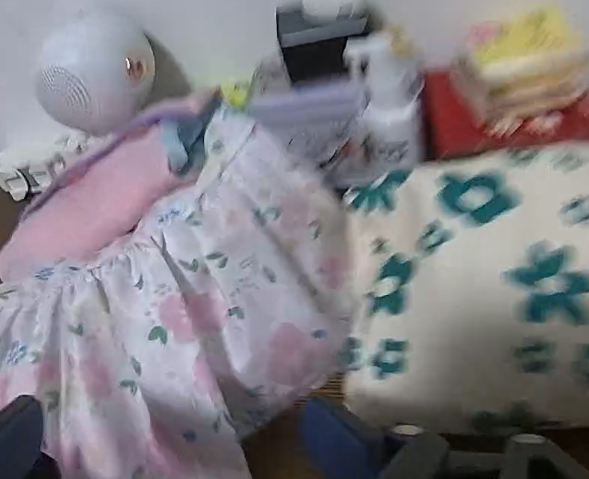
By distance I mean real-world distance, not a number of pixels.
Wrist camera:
Between pixel (x=522, y=268) and pixel (x=458, y=201), the distance is 3.4 cm.
A straight line from pixel (x=175, y=470) to pixel (x=440, y=67) would be 26.1 cm long.
The estimated depth of pixel (x=458, y=201) from the camera is 18.6 cm.
From where the picture was taken, pixel (x=259, y=229) is about 21.5 cm away.
A straight line from pixel (x=275, y=264) to pixel (x=561, y=159) would be 11.7 cm long.
Between pixel (x=440, y=67) and pixel (x=175, y=470), the one that lies farther from the camera is pixel (x=440, y=67).
From the look of it, pixel (x=275, y=264) is 21.4 cm from the camera.
The z-distance from the camera to pixel (x=561, y=159) is 19.2 cm.
